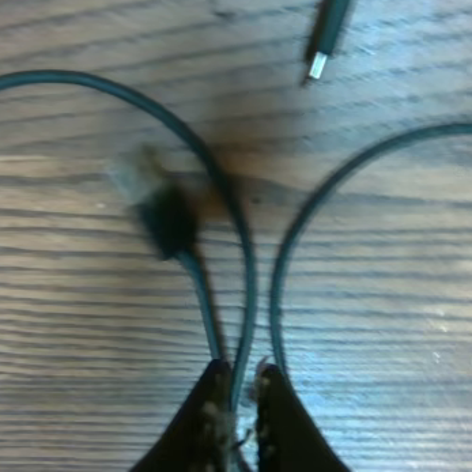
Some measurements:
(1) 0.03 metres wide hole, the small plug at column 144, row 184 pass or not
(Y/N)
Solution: Y
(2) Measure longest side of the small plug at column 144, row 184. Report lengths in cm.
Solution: 3.3
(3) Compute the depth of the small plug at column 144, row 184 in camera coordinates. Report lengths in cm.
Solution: 12.9
